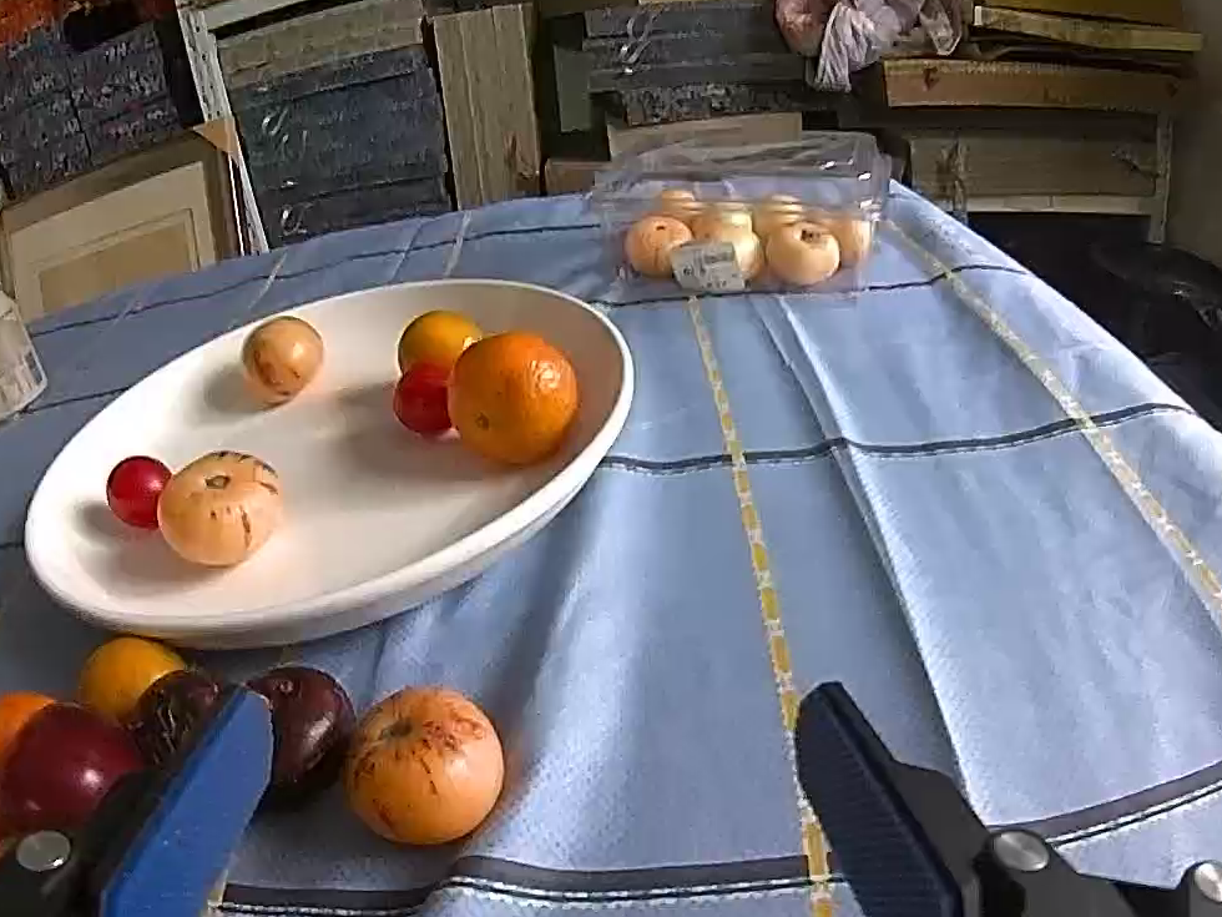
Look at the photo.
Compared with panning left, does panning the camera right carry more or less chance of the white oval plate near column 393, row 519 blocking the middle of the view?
less
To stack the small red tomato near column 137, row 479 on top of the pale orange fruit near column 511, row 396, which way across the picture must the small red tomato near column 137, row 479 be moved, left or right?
right
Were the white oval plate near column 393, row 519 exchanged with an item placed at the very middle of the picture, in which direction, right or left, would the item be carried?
left
